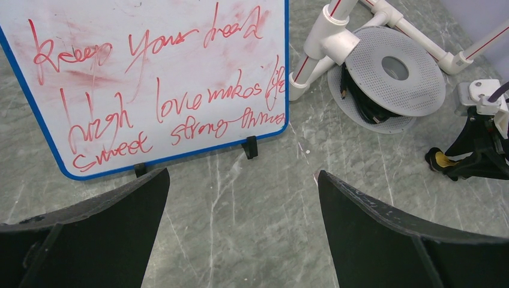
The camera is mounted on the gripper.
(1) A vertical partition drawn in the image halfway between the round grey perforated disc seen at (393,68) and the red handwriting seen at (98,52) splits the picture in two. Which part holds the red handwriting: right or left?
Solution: Left
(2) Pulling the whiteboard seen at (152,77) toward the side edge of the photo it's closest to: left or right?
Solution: Left
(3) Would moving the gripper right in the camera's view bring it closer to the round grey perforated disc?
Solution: Yes
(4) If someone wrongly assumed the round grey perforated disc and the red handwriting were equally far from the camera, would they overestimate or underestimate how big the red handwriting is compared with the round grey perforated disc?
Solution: Overestimate
